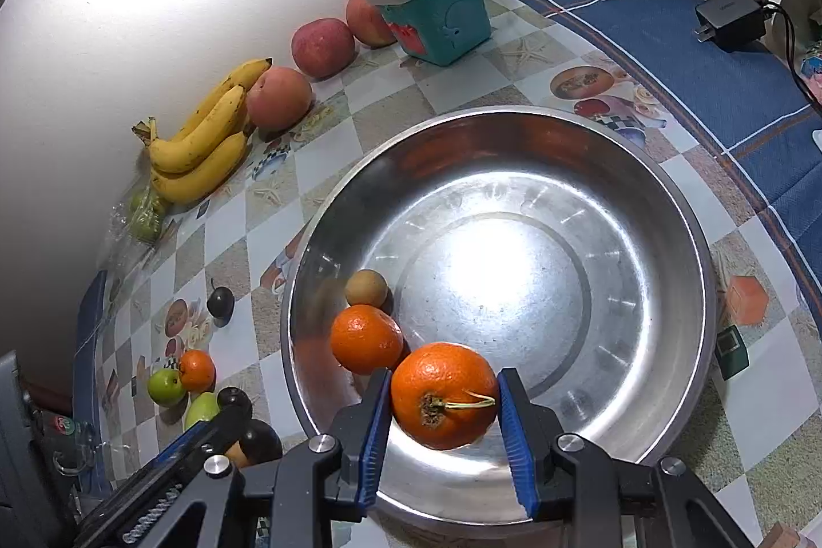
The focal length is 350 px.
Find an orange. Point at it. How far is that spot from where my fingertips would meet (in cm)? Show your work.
Where the fingertips would meet: pixel (444, 384), depth ~ 12.9 cm
Orange: pixel (444, 386), depth ~ 10.4 cm
Ahead = object depth - fingertip depth = 10.4 - 12.9 = -2.5 cm
Right of the fingertips ~ 0.0 cm
Down from the fingertips ~ -0.7 cm
Total distance = sqrt(ahead**2 + right**2 + down**2) = sqrt((-2.5)**2 + 0.0**2 + (-0.7)**2) = 2.6 cm
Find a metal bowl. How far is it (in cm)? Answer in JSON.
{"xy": [520, 234], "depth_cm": 20.1}
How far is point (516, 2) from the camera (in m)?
0.287
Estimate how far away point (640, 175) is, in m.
0.157
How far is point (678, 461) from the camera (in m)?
0.064
